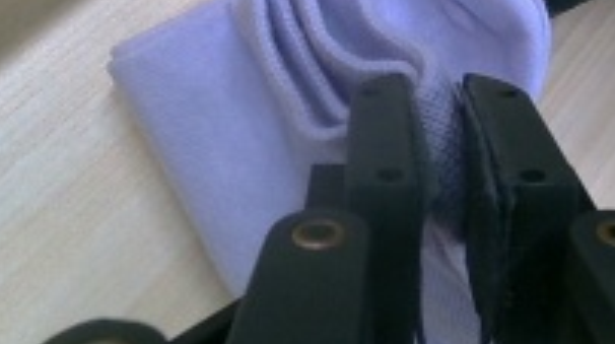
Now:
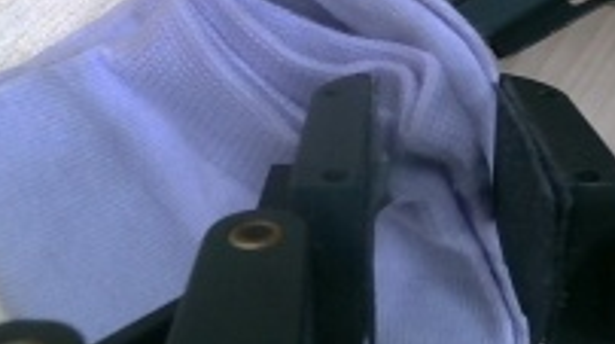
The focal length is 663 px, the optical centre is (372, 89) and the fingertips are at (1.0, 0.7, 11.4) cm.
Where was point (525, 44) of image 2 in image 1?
[563, 9]
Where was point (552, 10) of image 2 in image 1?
out of view
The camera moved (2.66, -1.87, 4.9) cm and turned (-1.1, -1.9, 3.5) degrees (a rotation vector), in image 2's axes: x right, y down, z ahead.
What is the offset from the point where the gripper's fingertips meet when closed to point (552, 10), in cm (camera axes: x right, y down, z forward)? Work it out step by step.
Same point in image 1: out of view, so can't triangulate
Depth by eye: about 12.7 cm
Right of the camera = (x - centre x) * depth / focal length = (552 - 372) * 12.7 / 663 = 3.4 cm
Down from the camera = (y - centre y) * depth / focal length = (10 - 89) * 12.7 / 663 = -1.5 cm
From the fingertips = (right, down, depth) - fingertips = (3.4, -1.5, 12.7) - (1.0, 0.7, 11.4) = (2.4, -2.2, 1.3) cm
Between the fingers? no
